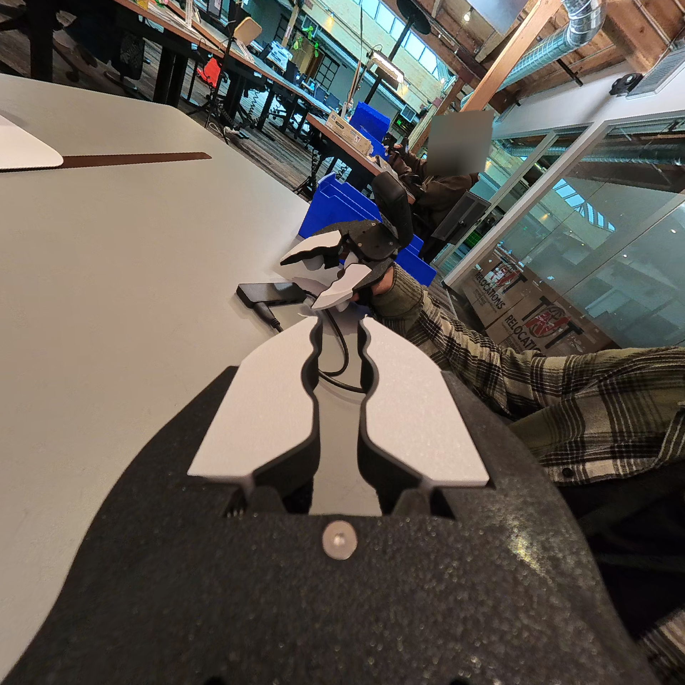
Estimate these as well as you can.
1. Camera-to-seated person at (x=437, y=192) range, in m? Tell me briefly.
The camera is 1.88 m from the seated person at (x=437, y=192).
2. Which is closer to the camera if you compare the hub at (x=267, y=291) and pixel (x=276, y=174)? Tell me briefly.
Pretty sure it's the hub at (x=267, y=291).
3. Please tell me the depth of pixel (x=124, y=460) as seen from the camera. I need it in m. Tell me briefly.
Somewhere near 0.17 m.
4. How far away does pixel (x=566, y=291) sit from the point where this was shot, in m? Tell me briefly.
Maybe 2.89 m.
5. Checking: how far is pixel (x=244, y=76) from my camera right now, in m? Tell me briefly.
I'd say 2.91 m.
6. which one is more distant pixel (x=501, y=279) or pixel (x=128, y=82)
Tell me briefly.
Probably pixel (x=501, y=279).
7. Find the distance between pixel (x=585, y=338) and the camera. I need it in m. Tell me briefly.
I'd estimate 2.42 m.
